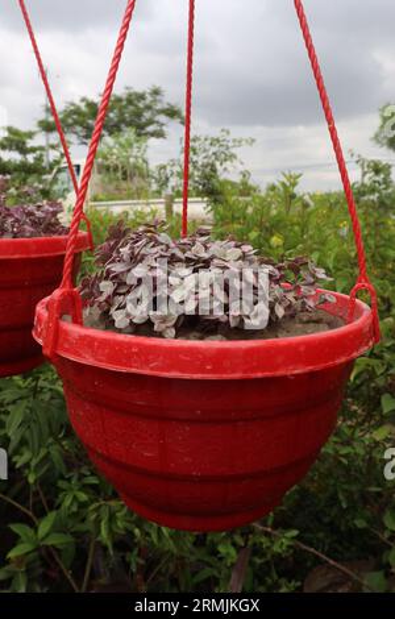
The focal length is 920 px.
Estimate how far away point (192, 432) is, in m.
0.67
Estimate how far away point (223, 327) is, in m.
0.72
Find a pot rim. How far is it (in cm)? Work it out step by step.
Position in the image: (215, 350)
Edge pixels: (41, 343), (373, 343)
Size in the image = 373 - 41 = 332 px
Actual size ≈ 23.3 cm
Distance from the camera = focal length * actual size / size in the image = 920 * 23.3 / 332 = 64.6 cm
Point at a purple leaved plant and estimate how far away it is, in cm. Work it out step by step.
Position in the image: (194, 286)
Edge pixels: (83, 281), (333, 299)
Size in the image = sqrt((333 - 83)^2 + (299 - 281)^2) = 251 px
Actual size ≈ 20.0 cm
Distance from the camera = focal length * actual size / size in the image = 920 * 20.0 / 251 = 73.3 cm
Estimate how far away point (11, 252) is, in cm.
85.1
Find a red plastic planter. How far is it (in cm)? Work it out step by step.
Position in the image: (206, 415)
Edge pixels: (71, 420), (340, 404)
Size in the image = sqrt((340 - 71)^2 + (420 - 404)^2) = 269 px
Actual size ≈ 19.9 cm
Distance from the camera = focal length * actual size / size in the image = 920 * 19.9 / 269 = 68.1 cm
